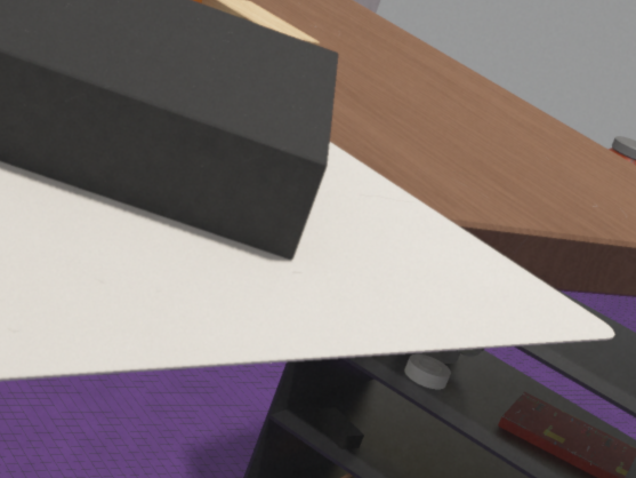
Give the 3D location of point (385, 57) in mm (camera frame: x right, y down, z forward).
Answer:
(45, -122, 831)

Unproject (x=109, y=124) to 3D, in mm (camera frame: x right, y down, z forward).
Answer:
(-66, -36, 393)

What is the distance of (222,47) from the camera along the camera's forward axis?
503 mm

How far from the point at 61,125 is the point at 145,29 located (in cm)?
10.3

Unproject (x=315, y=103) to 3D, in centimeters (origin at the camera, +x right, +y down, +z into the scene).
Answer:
(-0.1, -5.1, 46.8)

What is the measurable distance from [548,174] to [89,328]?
0.41 metres

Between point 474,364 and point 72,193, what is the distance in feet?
4.61

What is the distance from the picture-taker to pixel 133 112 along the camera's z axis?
0.39m

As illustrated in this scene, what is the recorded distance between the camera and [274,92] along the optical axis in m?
0.46

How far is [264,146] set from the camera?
0.39 m

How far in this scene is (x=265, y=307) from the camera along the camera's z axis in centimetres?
36.3

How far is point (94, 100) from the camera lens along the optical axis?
0.39 m

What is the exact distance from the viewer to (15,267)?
331mm

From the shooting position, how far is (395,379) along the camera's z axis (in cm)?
161.2

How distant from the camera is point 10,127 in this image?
0.40 m
